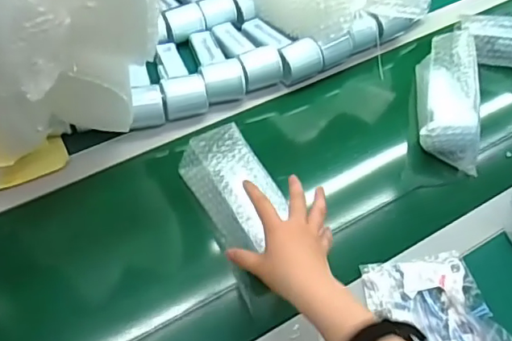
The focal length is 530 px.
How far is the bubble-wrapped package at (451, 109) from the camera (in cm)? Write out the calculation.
Edges: (457, 24), (464, 173)
Real span ≈ 21.5 cm
Span in the image = √((464 - 457)² + (173 - 24)²) = 149 px
Distance = focal length · real span / span in the image = 530 · 21.5 / 149 = 76.5 cm
